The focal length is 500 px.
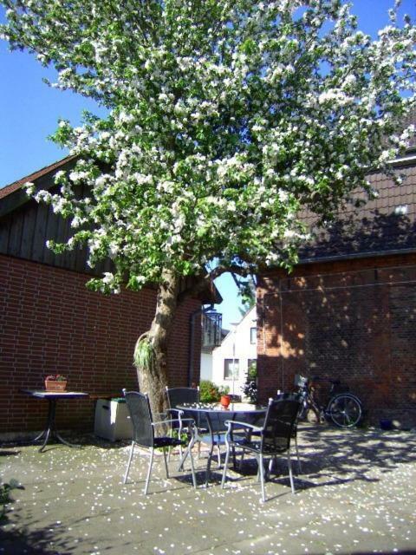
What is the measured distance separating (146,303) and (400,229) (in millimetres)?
6813

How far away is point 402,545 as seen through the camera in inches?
158

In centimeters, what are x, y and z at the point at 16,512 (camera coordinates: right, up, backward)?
(-174, -213, -455)

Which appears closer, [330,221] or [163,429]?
[163,429]

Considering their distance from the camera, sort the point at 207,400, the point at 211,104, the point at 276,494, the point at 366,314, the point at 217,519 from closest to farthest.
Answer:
the point at 217,519
the point at 276,494
the point at 211,104
the point at 366,314
the point at 207,400

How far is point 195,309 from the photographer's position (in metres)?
12.8

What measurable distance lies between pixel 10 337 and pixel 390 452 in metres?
6.81

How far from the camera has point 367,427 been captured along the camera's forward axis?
1248 centimetres

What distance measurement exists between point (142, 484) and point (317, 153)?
5572mm

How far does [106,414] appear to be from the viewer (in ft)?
30.1

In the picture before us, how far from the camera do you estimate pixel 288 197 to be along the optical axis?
6898mm

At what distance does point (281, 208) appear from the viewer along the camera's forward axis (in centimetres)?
678

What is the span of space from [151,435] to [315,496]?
192 centimetres

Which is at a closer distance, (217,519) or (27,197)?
(217,519)

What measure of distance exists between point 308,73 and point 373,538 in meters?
7.32

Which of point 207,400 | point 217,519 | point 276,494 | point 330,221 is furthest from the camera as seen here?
point 207,400

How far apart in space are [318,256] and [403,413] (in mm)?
4603

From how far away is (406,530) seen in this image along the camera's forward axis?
14.5 feet

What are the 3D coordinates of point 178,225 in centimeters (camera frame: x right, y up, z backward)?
(-38, 67, -653)

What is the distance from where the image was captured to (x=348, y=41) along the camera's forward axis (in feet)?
27.6

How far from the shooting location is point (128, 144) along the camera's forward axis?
797 cm

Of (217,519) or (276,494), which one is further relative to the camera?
(276,494)

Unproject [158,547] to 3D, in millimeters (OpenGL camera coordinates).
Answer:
(-379, -2051, -3801)
